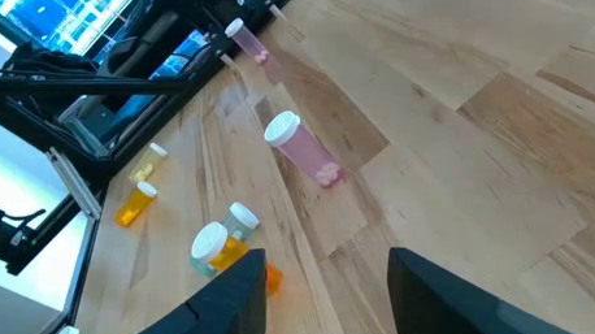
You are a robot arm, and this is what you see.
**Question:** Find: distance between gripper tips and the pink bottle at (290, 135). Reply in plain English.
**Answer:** The distance from the fingertips to the pink bottle at (290, 135) is 18.4 centimetres.

